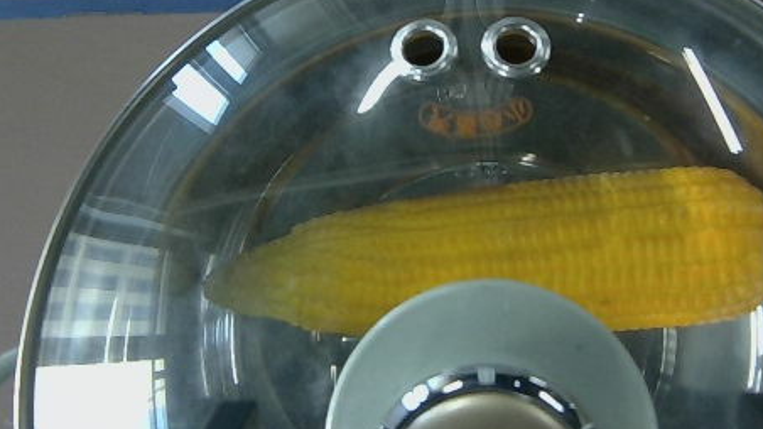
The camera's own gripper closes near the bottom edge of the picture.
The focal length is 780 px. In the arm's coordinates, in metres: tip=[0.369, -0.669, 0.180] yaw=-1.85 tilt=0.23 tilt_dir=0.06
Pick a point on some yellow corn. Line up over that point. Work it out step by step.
Yellow corn: pixel (669, 247)
Where the gripper would land: (493, 413)
Gap right in the picture ≈ 0.052 m
Gap up in the picture ≈ 0.030 m
Picture right, in the arm's axes = (cos(yaw), sin(yaw)) = (cos(-1.85), sin(-1.85)) = (-0.276, -0.961)
Picture up, in the arm's axes = (-sin(yaw), cos(yaw)) = (0.961, -0.276)
Move = gap right × picture right + gap up × picture up = 0.052 × (-0.276, -0.961) + 0.030 × (0.961, -0.276) = (0.014, -0.058) m
Target = tip + move = (0.369, -0.669) + (0.014, -0.058) = (0.383, -0.727) m
Length of the move = √(0.014² + (-0.058)²) = 0.060 m
Lined up to begin with (within 0.02 m)? 0.060 ≥ 0.02, so no
